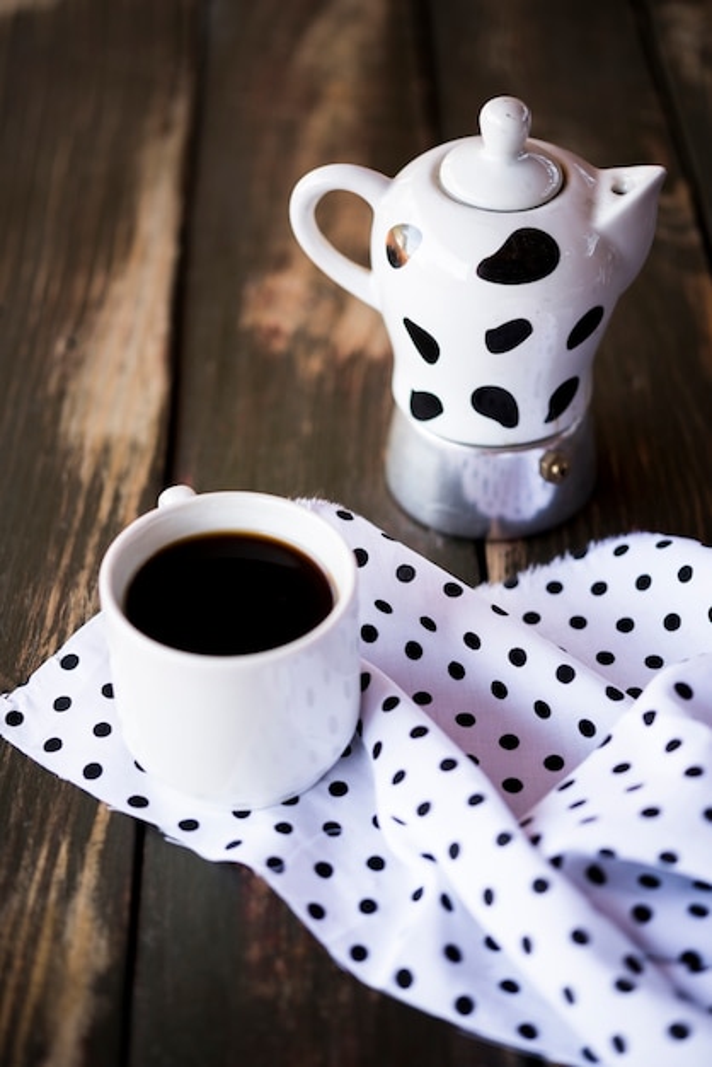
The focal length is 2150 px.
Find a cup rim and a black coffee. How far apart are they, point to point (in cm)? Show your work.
Cup rim: pixel (201, 507), depth ≈ 72.8 cm
Black coffee: pixel (227, 594), depth ≈ 71.1 cm
Difference in the image plane ≈ 3.1 cm
Depth difference = 72.8 - 71.1 = 1.7 cm
Total distance = sqrt(difference in the image plane^2 + depth difference^2) = sqrt(3.1^2 + 1.7^2) = 3.5 cm
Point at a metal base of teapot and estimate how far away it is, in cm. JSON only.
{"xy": [489, 481], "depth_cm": 83.1}
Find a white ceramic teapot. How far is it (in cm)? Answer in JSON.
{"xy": [491, 312], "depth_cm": 77.1}
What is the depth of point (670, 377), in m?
0.938
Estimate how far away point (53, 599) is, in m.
0.814
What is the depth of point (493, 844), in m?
0.676
